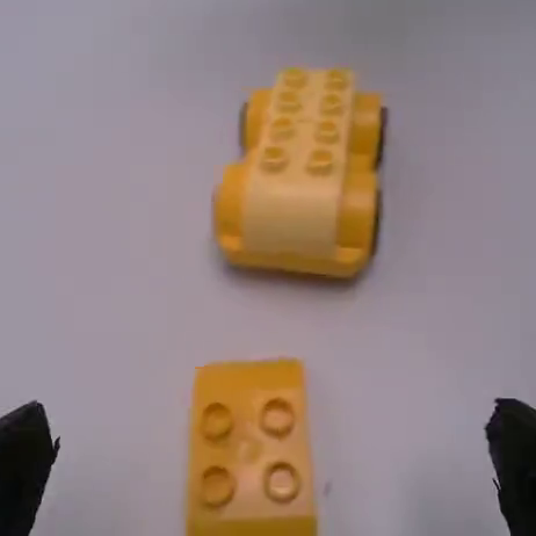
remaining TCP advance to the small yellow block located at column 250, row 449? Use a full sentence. The small yellow block located at column 250, row 449 lies ahead of the gripper tips, along the gripper axis, by 14 mm.
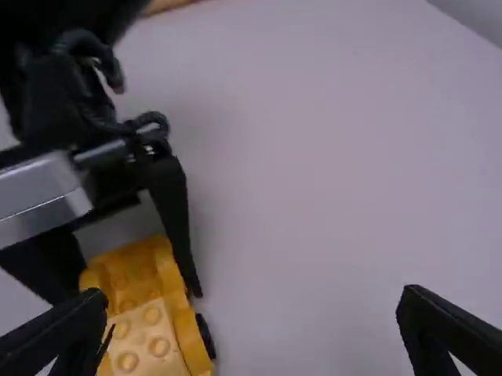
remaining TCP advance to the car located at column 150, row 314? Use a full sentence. The car located at column 150, row 314 lies ahead of the gripper tips, along the gripper axis, by 48 mm.
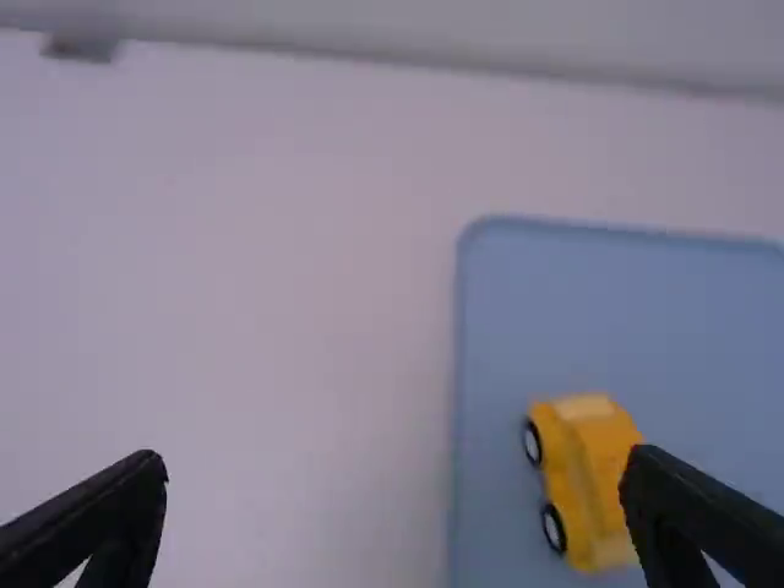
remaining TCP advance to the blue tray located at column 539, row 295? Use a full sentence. The blue tray located at column 539, row 295 lies ahead of the gripper tips, along the gripper axis, by 246 mm.
